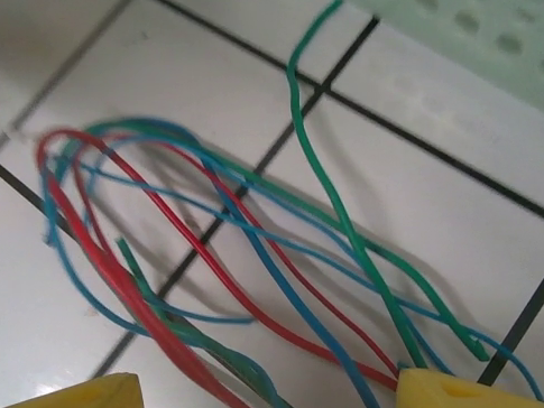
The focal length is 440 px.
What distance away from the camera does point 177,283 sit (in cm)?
15.4

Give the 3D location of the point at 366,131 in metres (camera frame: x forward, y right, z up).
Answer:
(0.163, 0.034, 0.026)

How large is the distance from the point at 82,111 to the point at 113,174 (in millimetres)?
34

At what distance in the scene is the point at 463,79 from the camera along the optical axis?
0.164 meters

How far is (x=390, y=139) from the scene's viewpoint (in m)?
0.161

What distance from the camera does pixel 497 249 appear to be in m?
0.144

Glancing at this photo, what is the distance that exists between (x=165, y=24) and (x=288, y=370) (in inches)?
5.88

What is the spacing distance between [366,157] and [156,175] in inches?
3.08

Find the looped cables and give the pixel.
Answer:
(238, 283)

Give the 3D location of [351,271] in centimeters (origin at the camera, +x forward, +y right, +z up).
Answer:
(14.7, 2.6, -2.3)

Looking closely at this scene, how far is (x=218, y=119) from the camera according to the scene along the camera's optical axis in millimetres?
173

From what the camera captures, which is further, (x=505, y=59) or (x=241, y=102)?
(x=241, y=102)

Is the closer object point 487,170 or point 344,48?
point 487,170

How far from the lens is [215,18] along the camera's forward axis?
18.9cm

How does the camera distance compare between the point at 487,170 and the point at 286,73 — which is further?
the point at 286,73

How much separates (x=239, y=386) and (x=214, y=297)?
0.099ft

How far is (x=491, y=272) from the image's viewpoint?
141 millimetres

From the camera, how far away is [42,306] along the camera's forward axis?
0.516 ft
